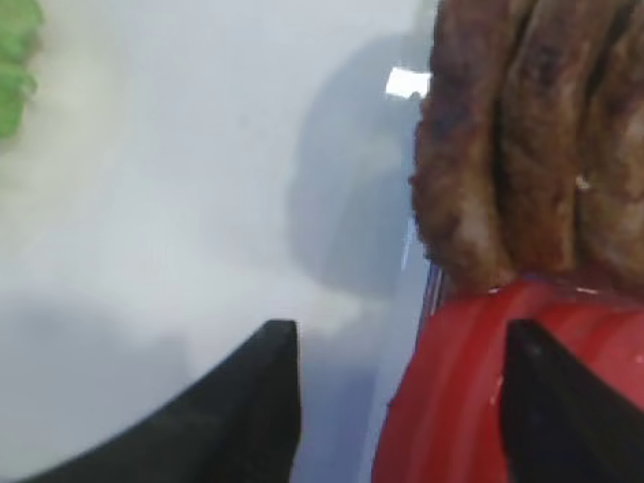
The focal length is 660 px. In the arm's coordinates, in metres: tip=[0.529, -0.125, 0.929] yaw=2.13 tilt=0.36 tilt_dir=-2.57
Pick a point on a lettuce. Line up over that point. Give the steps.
Lettuce: pixel (2, 14)
Spot straight below the gripper: (402, 305)
Error right in the picture: about -0.116 m
Error up in the picture: about 0.087 m
Picture right, in the arm's axes = (cos(yaw), sin(yaw)) = (cos(2.13), sin(2.13)) = (-0.531, 0.848)
Picture up, in the arm's axes = (-sin(yaw), cos(yaw)) = (-0.848, -0.531)
Move = error right * picture right + error up * picture up = -0.116 * (-0.531, 0.848) + 0.087 * (-0.848, -0.531) = (-0.012, -0.145) m
Goal = tip + move = (0.529, -0.125) + (-0.012, -0.145) = (0.517, -0.270) m
Distance to move = sqrt((-0.012)^2 + (-0.145)^2) = 0.145 m
Lined up before the move (within 0.02 m)? 0.145 >= 0.02, so no
